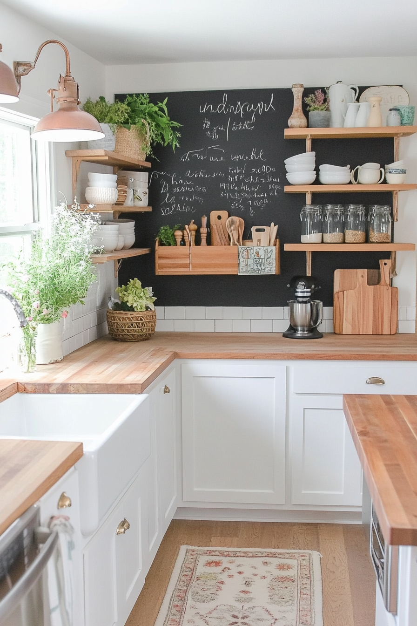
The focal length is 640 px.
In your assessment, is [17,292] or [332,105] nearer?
[17,292]

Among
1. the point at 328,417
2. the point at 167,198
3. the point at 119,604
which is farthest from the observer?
the point at 167,198

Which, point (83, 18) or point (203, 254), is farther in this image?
point (203, 254)

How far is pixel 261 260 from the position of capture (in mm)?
3756

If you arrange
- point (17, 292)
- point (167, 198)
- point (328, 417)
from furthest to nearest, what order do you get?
1. point (167, 198)
2. point (328, 417)
3. point (17, 292)

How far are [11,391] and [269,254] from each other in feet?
5.81

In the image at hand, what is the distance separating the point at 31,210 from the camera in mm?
3014

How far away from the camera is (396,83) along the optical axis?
147 inches

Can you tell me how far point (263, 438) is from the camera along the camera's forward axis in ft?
10.9

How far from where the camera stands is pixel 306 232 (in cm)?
371

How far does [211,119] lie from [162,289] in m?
1.07

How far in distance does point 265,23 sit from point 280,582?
2.55 metres

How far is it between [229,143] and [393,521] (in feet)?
9.58

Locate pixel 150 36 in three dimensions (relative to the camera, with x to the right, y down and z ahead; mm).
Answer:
(-293, -1388, 3240)

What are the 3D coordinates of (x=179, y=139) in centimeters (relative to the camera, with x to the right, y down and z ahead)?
(-17, -105, 391)

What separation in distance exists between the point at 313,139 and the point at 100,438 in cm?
250

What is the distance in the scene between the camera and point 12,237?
2898 mm

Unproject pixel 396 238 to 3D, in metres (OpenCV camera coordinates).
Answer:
(1.12, -0.45, 3.85)

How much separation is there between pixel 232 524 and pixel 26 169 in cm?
210

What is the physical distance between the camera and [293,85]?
365 centimetres

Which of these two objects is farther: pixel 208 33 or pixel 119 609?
pixel 208 33

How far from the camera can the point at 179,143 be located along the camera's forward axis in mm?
3918

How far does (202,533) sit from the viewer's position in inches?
132
